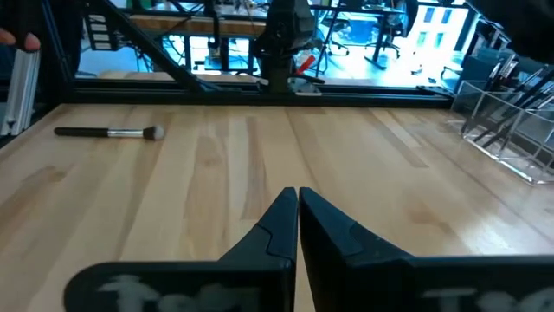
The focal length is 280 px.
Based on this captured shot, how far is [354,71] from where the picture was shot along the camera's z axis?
356.3 centimetres

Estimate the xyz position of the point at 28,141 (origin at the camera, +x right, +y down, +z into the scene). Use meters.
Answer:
(-0.313, -0.015, 0.353)

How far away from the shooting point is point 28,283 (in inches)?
7.83

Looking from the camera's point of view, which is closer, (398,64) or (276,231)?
(276,231)

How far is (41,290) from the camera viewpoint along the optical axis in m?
0.20

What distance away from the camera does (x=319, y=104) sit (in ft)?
1.72

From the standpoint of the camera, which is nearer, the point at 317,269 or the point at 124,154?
the point at 317,269

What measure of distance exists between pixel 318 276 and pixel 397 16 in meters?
4.90

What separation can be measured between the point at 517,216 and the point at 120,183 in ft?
1.41

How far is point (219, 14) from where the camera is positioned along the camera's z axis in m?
1.40

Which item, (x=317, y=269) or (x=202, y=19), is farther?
(x=202, y=19)

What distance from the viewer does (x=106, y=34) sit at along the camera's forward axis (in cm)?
138.3

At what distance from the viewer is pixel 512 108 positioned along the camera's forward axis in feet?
1.28

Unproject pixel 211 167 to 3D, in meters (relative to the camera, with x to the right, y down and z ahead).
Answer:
(-0.076, 0.017, 0.336)

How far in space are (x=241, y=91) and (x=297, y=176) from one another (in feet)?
0.76

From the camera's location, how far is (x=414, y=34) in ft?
13.77

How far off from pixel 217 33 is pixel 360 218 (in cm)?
131.0

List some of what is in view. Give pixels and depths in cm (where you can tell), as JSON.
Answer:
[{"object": "brush", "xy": [109, 133], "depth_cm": 37.5}, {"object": "clear holder", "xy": [507, 121]}]
